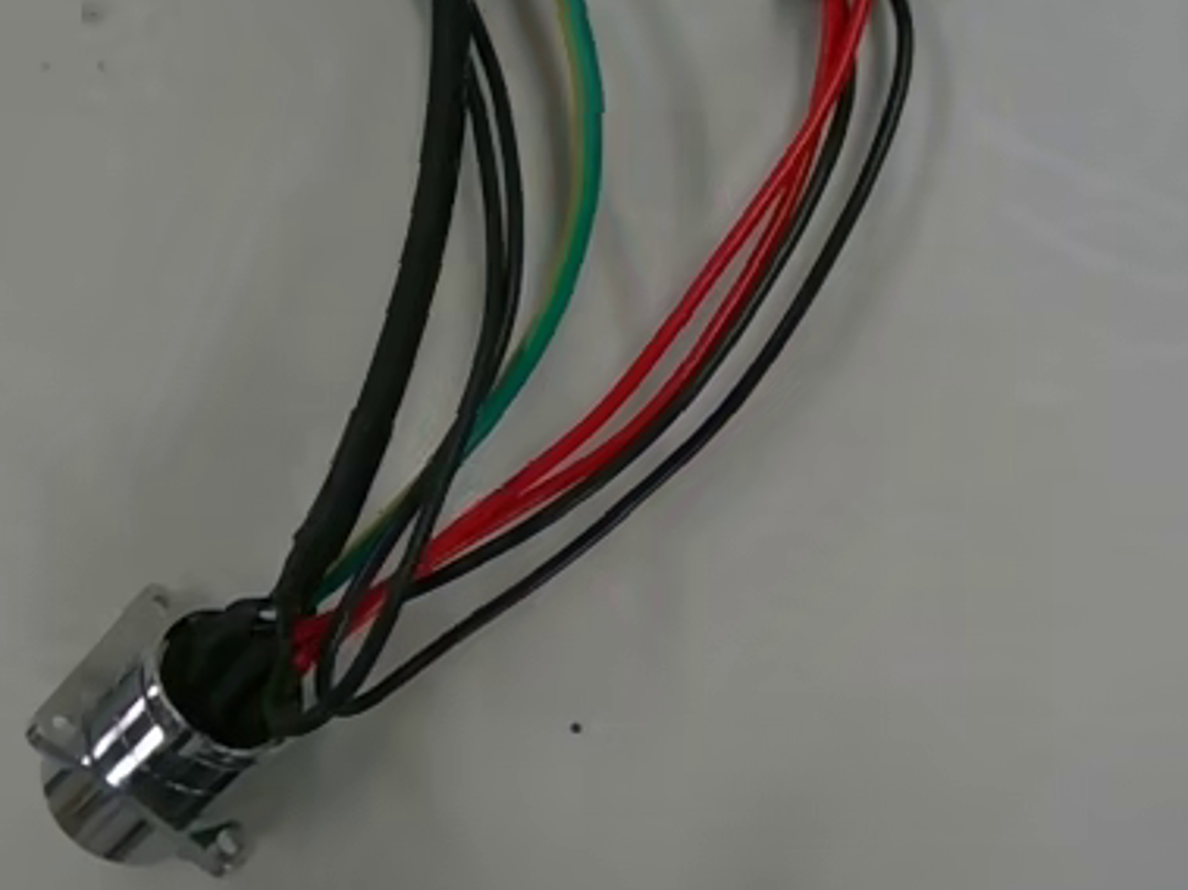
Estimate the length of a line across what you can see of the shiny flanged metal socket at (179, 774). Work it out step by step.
Actual size ≈ 3.6 cm
Edge pixels: (77, 672), (243, 838)
Size in pixels = sqrt((243 - 77)^2 + (838 - 672)^2) = 235 px
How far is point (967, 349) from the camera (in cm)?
17.1
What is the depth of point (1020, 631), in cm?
17.7
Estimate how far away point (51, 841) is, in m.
0.191
